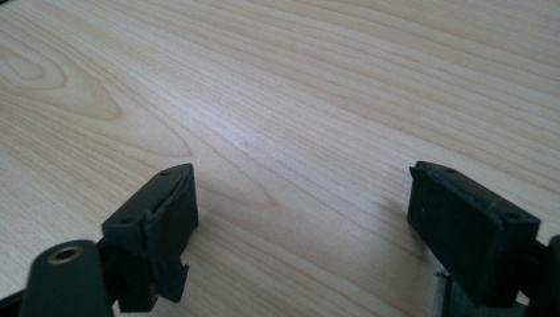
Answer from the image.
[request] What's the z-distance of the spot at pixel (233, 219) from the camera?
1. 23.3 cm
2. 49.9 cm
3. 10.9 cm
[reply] 3
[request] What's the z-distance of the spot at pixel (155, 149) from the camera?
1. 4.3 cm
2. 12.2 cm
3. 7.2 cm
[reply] 2
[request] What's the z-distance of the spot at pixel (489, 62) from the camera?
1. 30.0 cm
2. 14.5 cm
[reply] 2
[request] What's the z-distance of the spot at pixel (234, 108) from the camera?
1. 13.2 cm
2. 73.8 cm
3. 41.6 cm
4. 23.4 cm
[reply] 1
